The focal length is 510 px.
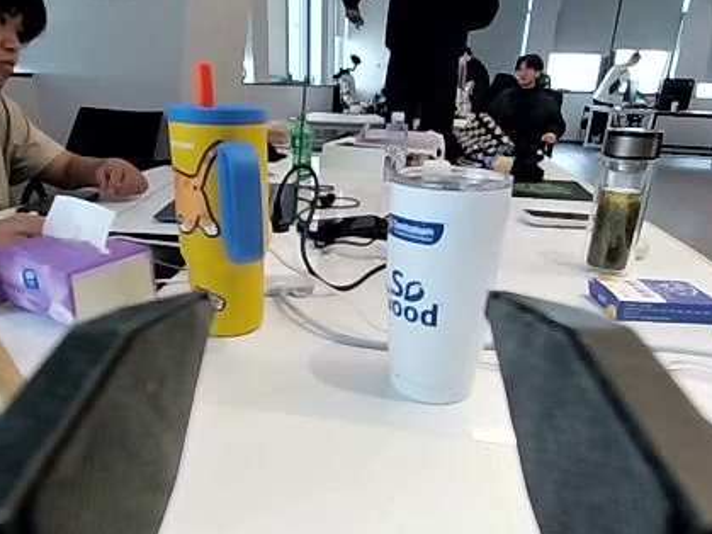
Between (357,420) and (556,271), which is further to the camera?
(556,271)

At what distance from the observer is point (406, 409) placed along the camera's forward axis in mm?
383

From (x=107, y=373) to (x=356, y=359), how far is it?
39.5cm

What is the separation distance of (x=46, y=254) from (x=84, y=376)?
1.679ft

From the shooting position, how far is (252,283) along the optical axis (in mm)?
478

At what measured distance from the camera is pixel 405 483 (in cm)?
30.7

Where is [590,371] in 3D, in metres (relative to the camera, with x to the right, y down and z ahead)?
(0.030, 0.013, 0.066)

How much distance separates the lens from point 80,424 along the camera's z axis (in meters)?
0.058

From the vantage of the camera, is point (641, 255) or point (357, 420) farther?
point (641, 255)

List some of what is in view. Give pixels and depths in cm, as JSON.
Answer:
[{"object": "white tumbler", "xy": [446, 284], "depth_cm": 35.2}, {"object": "tissue box", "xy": [63, 274], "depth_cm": 46.6}]

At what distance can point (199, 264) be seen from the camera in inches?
18.03

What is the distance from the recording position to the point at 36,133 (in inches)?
41.75

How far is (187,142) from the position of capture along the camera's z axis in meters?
0.424

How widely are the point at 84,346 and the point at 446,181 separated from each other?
309 millimetres

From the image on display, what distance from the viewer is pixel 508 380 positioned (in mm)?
92

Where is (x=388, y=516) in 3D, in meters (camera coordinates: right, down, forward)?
(0.018, 0.139, 0.283)

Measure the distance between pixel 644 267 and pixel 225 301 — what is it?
576 millimetres

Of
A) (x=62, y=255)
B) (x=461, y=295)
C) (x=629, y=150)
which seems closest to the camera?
(x=461, y=295)
